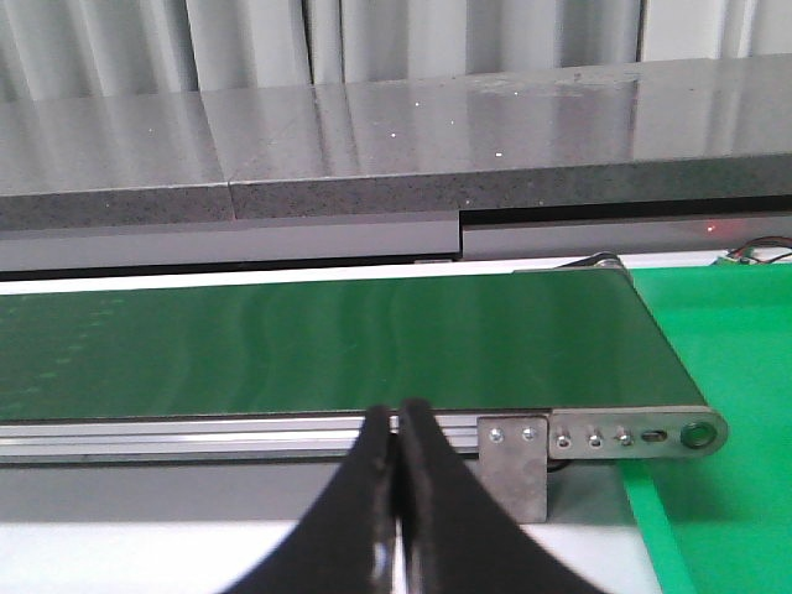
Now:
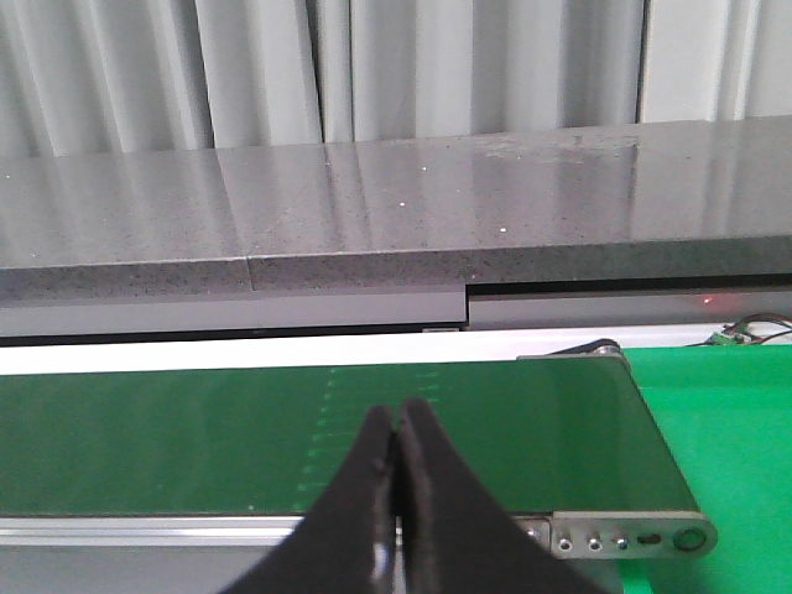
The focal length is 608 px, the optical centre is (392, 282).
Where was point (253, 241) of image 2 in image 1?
[235, 169]
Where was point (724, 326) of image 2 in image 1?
[728, 250]
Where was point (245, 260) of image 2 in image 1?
[227, 186]
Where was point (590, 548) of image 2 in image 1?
[591, 446]
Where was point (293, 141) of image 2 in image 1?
[281, 83]
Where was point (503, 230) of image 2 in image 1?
[498, 155]
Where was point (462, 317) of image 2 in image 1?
[455, 248]
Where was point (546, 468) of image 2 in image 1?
[543, 369]
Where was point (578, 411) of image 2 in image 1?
[577, 318]
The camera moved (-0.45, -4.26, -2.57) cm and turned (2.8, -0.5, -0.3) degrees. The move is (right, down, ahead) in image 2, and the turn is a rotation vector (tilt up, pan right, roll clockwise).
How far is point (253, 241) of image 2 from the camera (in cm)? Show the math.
Match in image 1: (235, 169)
Lens distortion: small
With the camera's turn undone = (235, 169) rotated by (-2.8, 0.5, 0.3) degrees = (242, 199)
Disparity in y = 199 - 241 = -42 px
Pixels from centre = 199 - 282 = -83 px
Depth = (focal length * move down - pixels from centre * move ahead) / disparity = (608 * (-4.26) - (-83) * (-2.57)) / (-42) = (-2590.08 - 213.31) / (-42) = -2803.39 / (-42) = 66.7 cm
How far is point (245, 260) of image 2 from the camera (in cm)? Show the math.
Match in image 1: (227, 186)
Lens distortion: small
With the camera's turn undone = (227, 186) rotated by (-2.8, 0.5, 0.3) degrees = (234, 216)
Disparity in y = 216 - 260 = -44 px
Pixels from centre = 216 - 282 = -66 px
Depth = (focal length * move down - pixels from centre * move ahead) / disparity = (608 * (-4.26) - (-66) * (-2.57)) / (-44) = (-2590.08 - 169.62) / (-44) = -2759.7 / (-44) = 62.7 cm
